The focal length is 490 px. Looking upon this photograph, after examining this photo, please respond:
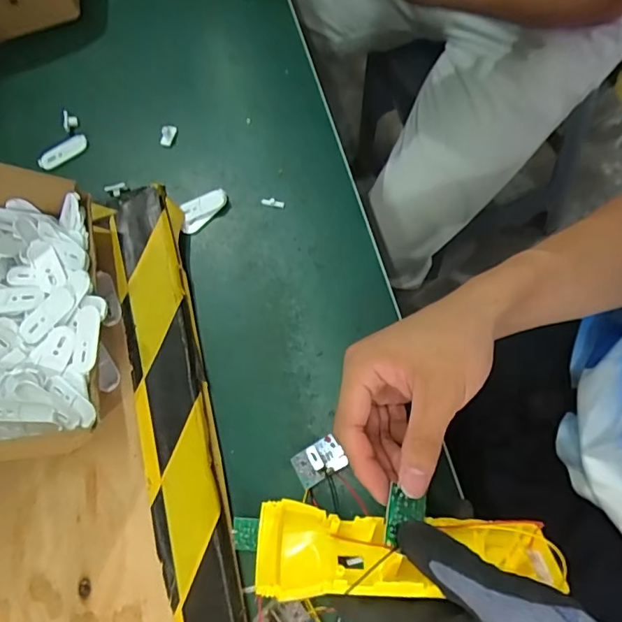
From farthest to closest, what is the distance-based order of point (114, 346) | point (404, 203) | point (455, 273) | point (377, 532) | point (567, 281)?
point (455, 273), point (404, 203), point (114, 346), point (567, 281), point (377, 532)

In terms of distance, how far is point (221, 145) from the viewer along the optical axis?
46.4cm

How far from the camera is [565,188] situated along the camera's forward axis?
3.847 ft

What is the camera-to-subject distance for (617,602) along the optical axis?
0.411 m

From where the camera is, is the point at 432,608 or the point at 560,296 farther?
the point at 560,296

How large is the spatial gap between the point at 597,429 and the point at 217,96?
17.73 inches

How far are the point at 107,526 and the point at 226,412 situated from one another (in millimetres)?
114

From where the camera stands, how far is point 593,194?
3.886ft

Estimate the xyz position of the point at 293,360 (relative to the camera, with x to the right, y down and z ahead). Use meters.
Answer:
(-0.013, 0.039, 0.384)

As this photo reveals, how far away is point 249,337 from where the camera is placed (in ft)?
1.300

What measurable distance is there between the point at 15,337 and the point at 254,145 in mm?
255

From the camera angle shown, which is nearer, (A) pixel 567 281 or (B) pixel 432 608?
(B) pixel 432 608

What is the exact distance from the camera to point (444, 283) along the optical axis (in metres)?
1.194

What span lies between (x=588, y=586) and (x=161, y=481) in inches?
14.41

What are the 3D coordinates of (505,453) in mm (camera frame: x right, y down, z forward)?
(186, 137, 474)

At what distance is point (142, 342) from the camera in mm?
394

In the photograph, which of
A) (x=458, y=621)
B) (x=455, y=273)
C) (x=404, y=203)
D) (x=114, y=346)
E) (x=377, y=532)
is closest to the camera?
(x=458, y=621)

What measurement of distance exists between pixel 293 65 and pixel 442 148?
235 millimetres

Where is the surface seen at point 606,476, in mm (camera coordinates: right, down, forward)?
(229, 129, 383)

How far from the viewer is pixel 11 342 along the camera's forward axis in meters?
0.363

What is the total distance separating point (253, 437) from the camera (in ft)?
1.215

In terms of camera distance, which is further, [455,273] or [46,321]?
[455,273]

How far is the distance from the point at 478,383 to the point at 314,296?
156 mm
